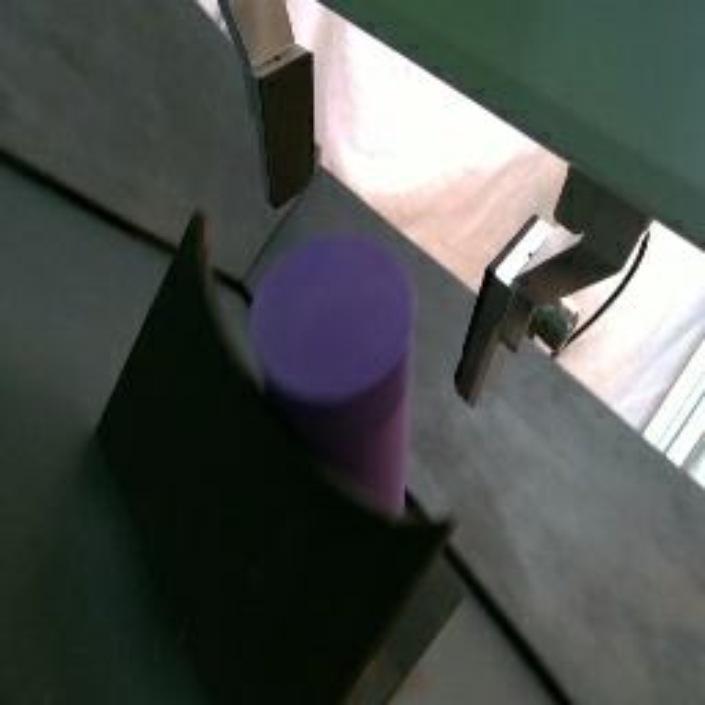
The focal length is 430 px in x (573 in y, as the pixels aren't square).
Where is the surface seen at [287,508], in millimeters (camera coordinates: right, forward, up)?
(-15, 116, -31)

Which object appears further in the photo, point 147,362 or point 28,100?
point 28,100

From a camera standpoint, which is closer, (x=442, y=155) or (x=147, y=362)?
(x=147, y=362)

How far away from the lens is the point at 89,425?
0.164m

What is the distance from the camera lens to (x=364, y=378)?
11.7 centimetres

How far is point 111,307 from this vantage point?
245mm

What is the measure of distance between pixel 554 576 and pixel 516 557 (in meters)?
0.027

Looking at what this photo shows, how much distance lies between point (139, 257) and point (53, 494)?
23.1cm

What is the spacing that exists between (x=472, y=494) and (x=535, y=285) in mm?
257

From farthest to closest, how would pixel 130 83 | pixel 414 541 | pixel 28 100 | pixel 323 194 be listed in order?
1. pixel 323 194
2. pixel 130 83
3. pixel 28 100
4. pixel 414 541

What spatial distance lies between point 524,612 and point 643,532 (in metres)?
0.115

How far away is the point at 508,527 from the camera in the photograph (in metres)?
0.320

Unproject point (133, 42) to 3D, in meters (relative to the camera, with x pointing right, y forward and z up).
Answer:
(-0.180, 0.364, 0.200)

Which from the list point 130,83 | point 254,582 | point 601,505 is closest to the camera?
point 254,582

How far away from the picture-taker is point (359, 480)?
0.140 meters

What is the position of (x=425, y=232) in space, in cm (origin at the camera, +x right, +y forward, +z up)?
(11.0, 58.3, 12.5)

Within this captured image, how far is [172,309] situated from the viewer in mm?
153

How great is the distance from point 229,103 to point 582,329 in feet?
1.431

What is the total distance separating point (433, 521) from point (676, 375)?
0.485 m

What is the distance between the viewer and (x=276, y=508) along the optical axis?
0.385ft

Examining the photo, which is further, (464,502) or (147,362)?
(464,502)

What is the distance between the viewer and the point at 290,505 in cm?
11.5

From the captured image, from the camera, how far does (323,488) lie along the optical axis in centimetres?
11.1
